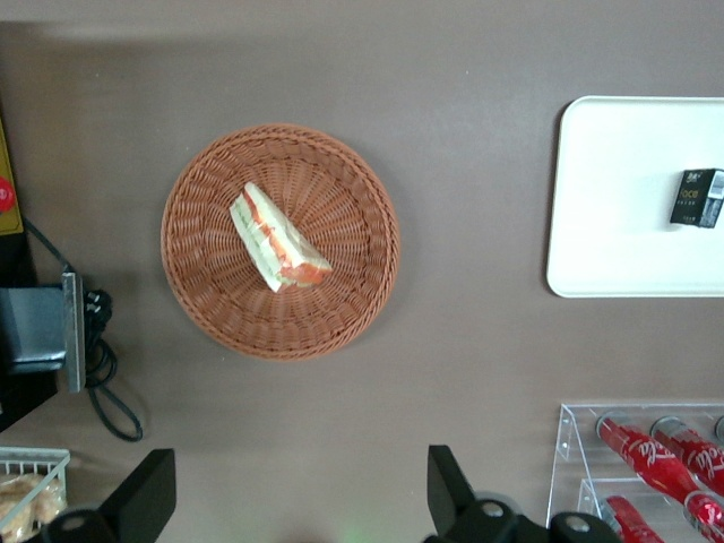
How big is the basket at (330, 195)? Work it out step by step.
Physical size ≈ 29.0 cm
Edge pixels: (162, 242), (398, 242)
Size in pixels = 398 − 162 = 236 px
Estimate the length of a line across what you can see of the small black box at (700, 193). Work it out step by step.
Physical size ≈ 6.8 cm
Edge pixels: (693, 224), (706, 170)
Size in pixels = √((706 − 693)² + (224 − 170)²) = 56 px
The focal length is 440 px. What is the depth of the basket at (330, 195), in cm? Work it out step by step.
Distance = focal length × physical size / size in pixels = 440 × 29.0 / 236 = 54.1 cm
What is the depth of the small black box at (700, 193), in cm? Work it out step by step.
Distance = focal length × physical size / size in pixels = 440 × 6.8 / 56 = 53.4 cm
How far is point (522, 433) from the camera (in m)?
0.666
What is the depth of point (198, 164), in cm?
51.4
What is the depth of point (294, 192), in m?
0.570
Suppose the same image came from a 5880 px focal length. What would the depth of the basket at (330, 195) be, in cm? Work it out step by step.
Distance = focal length × physical size / size in pixels = 5880 × 29.0 / 236 = 722.5 cm
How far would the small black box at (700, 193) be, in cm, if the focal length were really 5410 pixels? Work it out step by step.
Distance = focal length × physical size / size in pixels = 5410 × 6.8 / 56 = 656.9 cm
